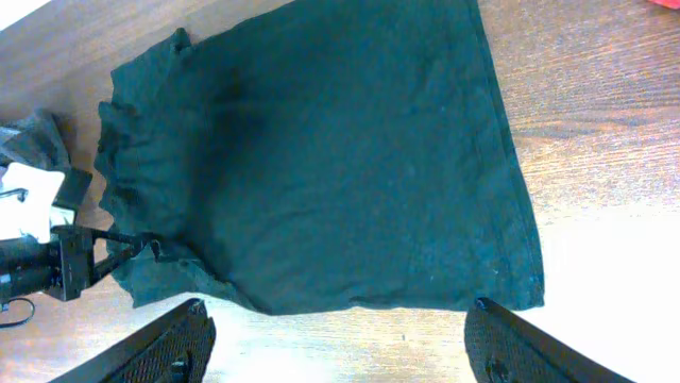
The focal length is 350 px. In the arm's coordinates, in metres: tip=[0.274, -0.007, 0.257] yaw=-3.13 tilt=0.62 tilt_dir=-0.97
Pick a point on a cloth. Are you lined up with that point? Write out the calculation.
Cloth: pixel (308, 155)
Spot straight below the gripper: (436, 245)
Offset right in the image ≈ -0.141 m
Offset up in the image ≈ 0.098 m
Image right, in the arm's axes = (cos(yaw), sin(yaw)) = (cos(-3.13), sin(-3.13)) = (-1.000, -0.012)
Image up, in the arm's axes = (-sin(yaw), cos(yaw)) = (0.012, -1.000)
Move = offset right × image right + offset up × image up = -0.141 × (-1.000, -0.012) + 0.098 × (0.012, -1.000) = (0.142, -0.096) m
Target = tip + move = (0.274, -0.007) + (0.142, -0.096) = (0.416, -0.103) m
Length of the move = √(0.142² + (-0.096)²) = 0.171 m
Lined up (within 0.02 m)? 0.171 ≥ 0.02, so no
